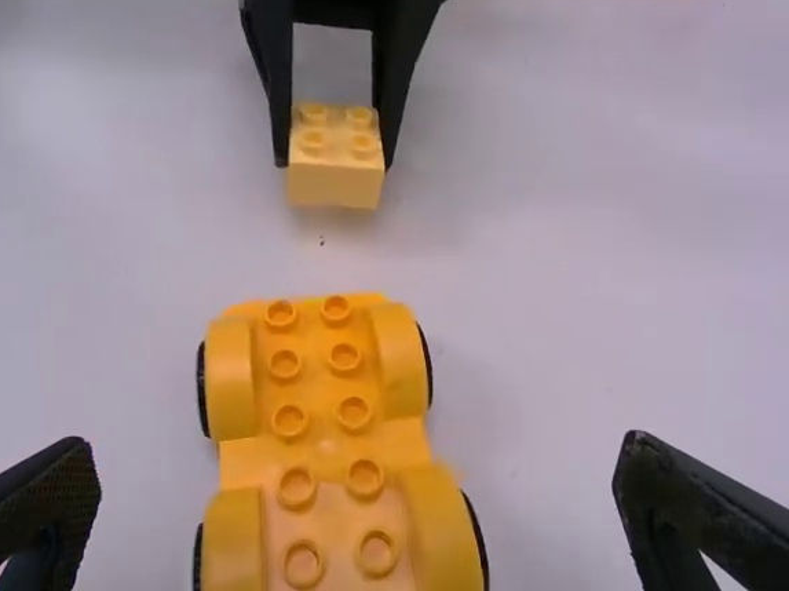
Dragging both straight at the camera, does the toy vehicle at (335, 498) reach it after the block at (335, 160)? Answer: no
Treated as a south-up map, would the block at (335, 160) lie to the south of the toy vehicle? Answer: yes
